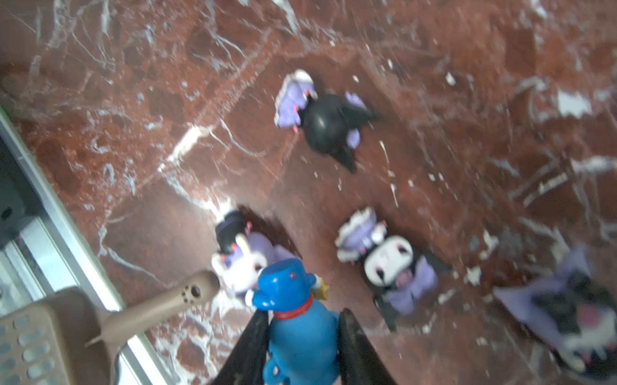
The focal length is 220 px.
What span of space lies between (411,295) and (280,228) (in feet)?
0.30

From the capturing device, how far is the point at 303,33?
163 millimetres

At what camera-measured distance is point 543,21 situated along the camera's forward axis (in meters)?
0.15

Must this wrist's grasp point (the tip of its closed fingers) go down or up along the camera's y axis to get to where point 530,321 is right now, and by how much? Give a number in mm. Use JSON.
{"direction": "down", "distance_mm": 18}

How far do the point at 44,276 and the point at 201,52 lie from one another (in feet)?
0.70

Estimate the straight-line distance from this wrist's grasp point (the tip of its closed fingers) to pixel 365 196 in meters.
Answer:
0.09

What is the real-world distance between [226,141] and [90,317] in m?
0.16

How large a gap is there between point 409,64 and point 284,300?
6.55 inches

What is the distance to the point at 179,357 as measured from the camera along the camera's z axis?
165 millimetres

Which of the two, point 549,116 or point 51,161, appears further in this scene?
point 51,161

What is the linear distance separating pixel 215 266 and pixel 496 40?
232mm

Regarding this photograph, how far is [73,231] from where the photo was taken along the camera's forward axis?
0.581 ft

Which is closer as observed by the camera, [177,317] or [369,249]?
[369,249]

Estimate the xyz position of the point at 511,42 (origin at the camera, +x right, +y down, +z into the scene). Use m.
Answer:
(0.144, -0.097, 0.148)

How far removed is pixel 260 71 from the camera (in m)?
0.17

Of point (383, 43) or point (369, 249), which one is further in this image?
point (383, 43)

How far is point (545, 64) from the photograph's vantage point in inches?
5.74

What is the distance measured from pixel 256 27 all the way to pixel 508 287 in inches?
9.79

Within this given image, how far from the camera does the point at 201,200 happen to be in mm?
167

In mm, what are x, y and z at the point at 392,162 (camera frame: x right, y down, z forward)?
(65, -21, 154)

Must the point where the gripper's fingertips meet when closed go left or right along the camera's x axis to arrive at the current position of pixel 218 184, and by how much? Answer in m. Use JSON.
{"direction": "left", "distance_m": 0.062}

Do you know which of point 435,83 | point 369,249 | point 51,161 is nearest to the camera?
point 369,249

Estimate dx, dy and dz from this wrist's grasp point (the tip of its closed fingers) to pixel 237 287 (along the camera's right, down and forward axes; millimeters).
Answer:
(-37, 2, 36)

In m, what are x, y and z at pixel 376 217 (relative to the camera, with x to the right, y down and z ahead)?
(0.054, 0.015, 0.153)

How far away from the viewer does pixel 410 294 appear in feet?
0.39

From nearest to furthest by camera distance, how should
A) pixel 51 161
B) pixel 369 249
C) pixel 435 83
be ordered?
pixel 369 249, pixel 435 83, pixel 51 161

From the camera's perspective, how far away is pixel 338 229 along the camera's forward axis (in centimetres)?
15.6
